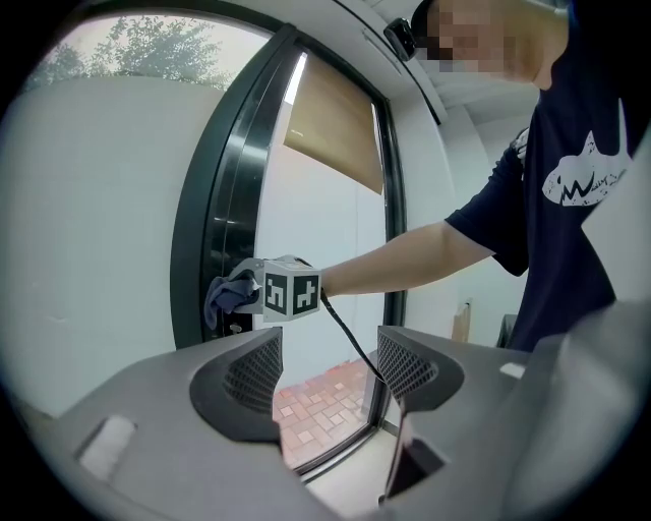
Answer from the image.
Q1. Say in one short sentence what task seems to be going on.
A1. Someone seems to be wiping the door frame or handle with a cloth, using a hand-held gripper.

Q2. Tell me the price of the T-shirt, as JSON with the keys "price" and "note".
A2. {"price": null, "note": "The photo doesn't show what the T-shirt cost, so I can't tell."}

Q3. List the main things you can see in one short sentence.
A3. A person in a dark T-shirt, a dark-framed glass door, a cube with black-and-white markers, a bluish cloth, a cable, brick paving, a tree and gripper jaws are in view.

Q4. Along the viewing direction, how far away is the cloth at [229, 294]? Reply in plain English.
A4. Approximately 24.4 cm.

